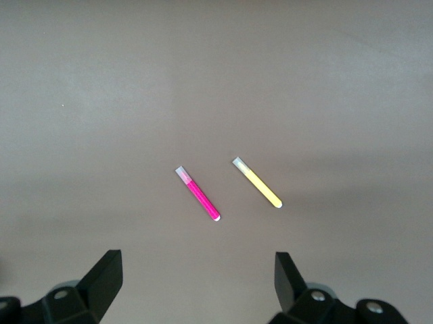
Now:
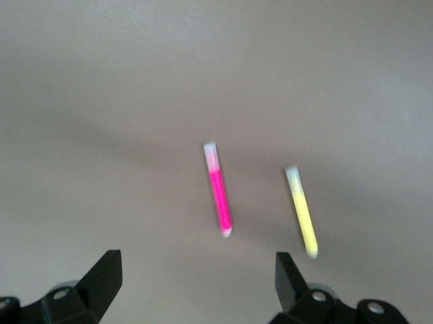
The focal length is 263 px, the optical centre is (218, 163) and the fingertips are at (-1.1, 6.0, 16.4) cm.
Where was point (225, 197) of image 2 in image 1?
[204, 197]
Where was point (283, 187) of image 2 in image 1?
[238, 172]
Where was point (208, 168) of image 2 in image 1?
[184, 182]
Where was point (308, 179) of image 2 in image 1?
[251, 160]
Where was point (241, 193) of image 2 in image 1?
[213, 189]
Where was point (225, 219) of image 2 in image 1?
[212, 211]
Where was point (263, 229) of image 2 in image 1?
[240, 205]
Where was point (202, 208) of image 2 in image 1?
[194, 211]
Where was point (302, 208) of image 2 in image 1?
[255, 180]
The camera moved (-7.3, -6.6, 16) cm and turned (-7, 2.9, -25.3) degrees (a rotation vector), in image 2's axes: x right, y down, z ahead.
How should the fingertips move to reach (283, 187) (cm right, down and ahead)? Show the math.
Same point in image 1: (238, 172)
Lens distortion: small
Corrected for the turn = (238, 172) rotated by (7, -2.9, 25.3) degrees = (226, 146)
Parallax in x = 226 - 283 = -57 px
Pixels from centre = 226 - 218 = 8 px
Depth = (focal length * move right - pixels from centre * move ahead) / parallax = (263 * (-7.3) - 8 * 16) / (-57) = (-1919.9 - 128) / (-57) = -2047.9 / (-57) = 35.9 cm
Right of the camera ~ 9.0 cm
Down from the camera ~ 3.4 cm
Offset = (right, down, depth) - fingertips = (9.0, 3.4, 35.9) - (-1.1, 6.0, 16.4) = (10.1, -2.6, 19.5) cm
Would closing now pinch that exact spot? no
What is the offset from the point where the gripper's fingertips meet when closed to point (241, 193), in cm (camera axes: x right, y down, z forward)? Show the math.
Same point in image 1: (213, 189)
Lens distortion: small
Corrected for the turn = (213, 189) rotated by (7, -2.9, 25.3) degrees = (196, 150)
Parallax in x = 196 - 241 = -45 px
Pixels from centre = 196 - 218 = -22 px
Depth = (focal length * move right - pixels from centre * move ahead) / parallax = (263 * (-7.3) - (-22) * 16) / (-45) = (-1919.9 - (-352)) / (-45) = -1567.9 / (-45) = 34.8 cm
Right of the camera = (x - centre x) * depth / focal length = (241 - 218) * 34.8 / 263 = 3.0 cm
Down from the camera = (y - centre y) * depth / focal length = (193 - 163) * 34.8 / 263 = 4.0 cm
Offset = (right, down, depth) - fingertips = (3.0, 4.0, 34.8) - (-1.1, 6.0, 16.4) = (4.1, -2.0, 18.4) cm
Would closing now pinch that exact spot? no
